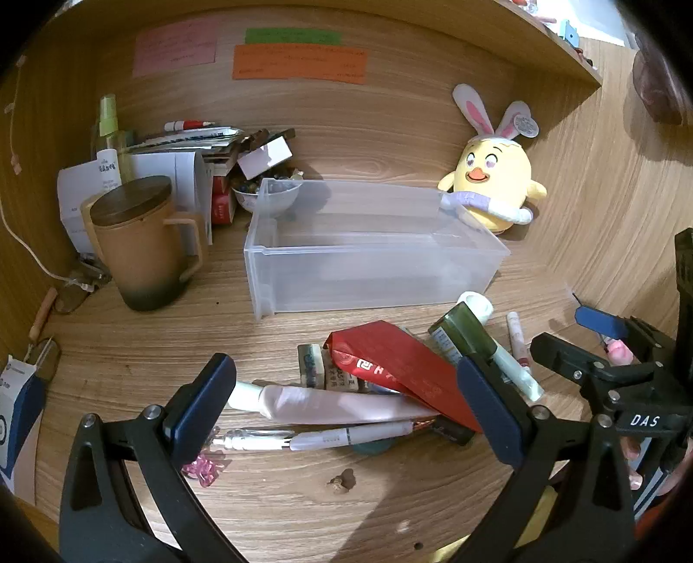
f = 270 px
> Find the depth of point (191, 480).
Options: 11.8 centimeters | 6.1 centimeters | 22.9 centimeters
11.8 centimeters
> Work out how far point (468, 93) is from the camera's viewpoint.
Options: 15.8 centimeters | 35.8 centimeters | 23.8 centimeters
35.8 centimeters
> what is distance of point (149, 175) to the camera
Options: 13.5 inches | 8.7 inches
8.7 inches
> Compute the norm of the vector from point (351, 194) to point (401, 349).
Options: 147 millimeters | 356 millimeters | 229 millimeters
229 millimeters
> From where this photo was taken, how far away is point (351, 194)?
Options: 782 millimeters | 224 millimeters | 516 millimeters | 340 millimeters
340 millimeters
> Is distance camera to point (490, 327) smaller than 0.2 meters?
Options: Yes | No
No
